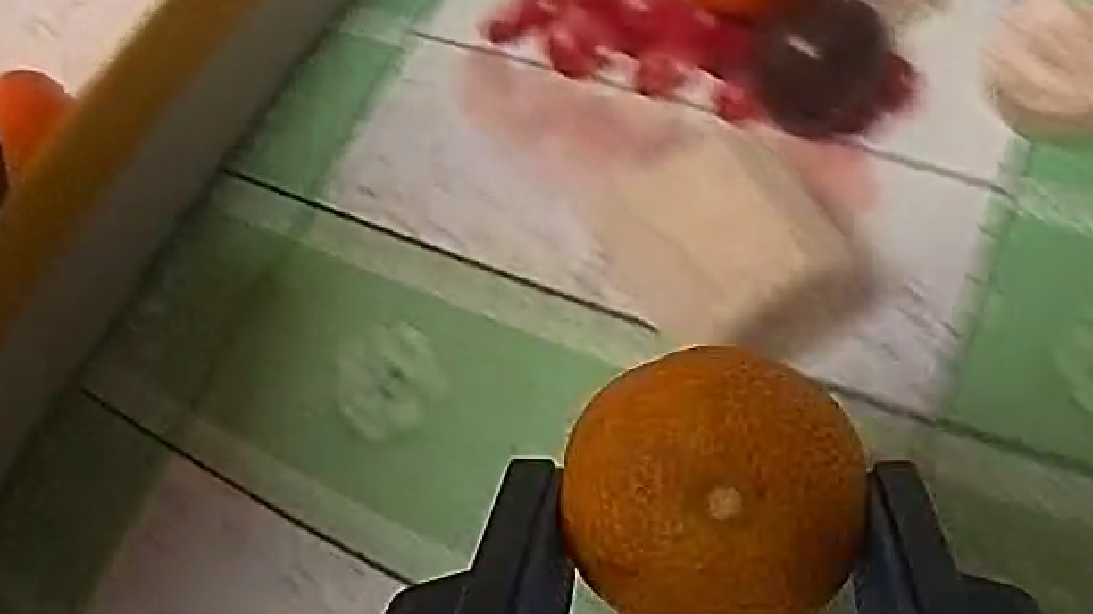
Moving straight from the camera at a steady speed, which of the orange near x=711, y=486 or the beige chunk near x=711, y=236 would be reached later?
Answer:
The beige chunk.
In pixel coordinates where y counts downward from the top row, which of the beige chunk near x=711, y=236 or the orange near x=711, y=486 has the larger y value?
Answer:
The orange.
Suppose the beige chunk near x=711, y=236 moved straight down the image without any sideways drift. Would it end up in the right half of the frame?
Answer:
Yes.
